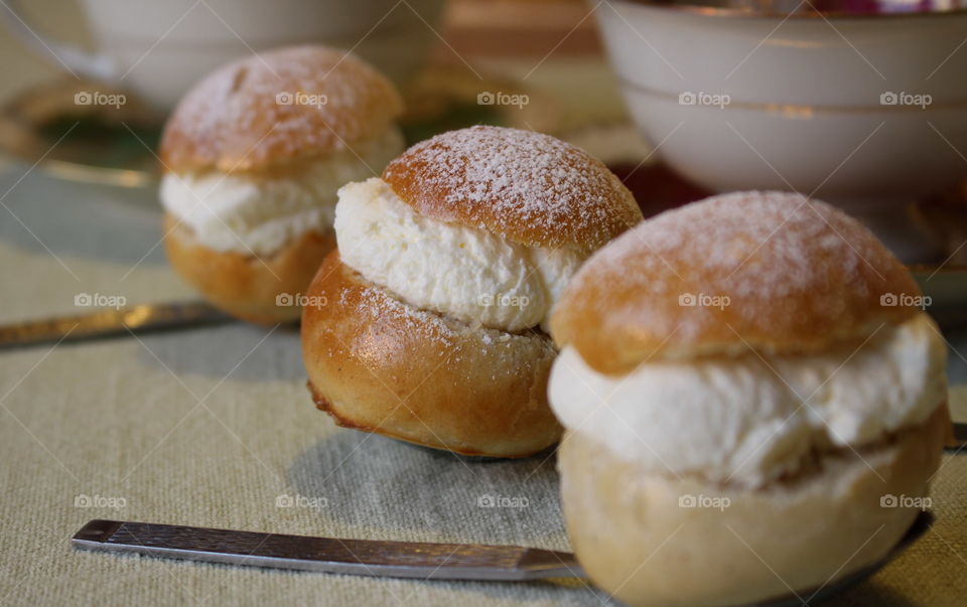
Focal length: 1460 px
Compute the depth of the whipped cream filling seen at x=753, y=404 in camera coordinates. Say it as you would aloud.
twenty-three centimetres

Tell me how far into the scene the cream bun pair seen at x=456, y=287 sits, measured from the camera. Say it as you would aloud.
twenty-eight centimetres

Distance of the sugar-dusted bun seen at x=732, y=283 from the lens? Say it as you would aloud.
twenty-three centimetres

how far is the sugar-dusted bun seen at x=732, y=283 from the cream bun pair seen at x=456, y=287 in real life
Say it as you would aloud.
seven centimetres

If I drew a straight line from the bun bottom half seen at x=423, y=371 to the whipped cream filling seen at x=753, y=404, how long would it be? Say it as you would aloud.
eight centimetres

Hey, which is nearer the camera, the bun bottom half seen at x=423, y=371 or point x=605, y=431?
point x=605, y=431

